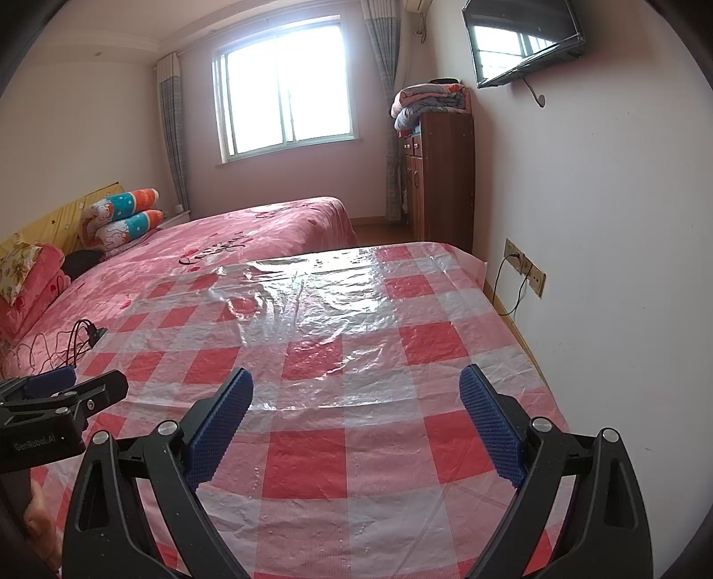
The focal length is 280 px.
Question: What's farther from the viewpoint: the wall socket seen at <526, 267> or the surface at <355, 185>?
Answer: the surface at <355, 185>

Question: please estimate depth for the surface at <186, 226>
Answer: 66.4 in

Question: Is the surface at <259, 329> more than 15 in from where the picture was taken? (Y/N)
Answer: N

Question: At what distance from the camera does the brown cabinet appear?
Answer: 55.1 in

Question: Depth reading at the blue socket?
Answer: I'd need a view that shows the blue socket, and this one doesn't.

